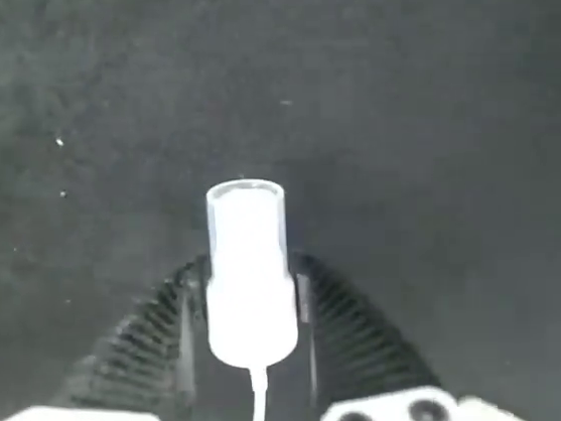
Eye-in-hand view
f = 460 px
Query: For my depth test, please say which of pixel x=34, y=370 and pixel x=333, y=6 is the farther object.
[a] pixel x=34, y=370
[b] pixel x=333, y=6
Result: [a]
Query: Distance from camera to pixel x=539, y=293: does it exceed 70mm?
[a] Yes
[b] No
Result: [a]
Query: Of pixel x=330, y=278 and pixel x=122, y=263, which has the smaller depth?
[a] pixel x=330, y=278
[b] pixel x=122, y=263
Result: [a]
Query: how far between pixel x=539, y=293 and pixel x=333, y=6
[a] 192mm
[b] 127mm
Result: [b]
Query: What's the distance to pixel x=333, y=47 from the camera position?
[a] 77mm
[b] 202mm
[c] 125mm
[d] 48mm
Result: [c]
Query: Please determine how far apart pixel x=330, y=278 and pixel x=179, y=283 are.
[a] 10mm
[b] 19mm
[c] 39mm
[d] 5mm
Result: [c]
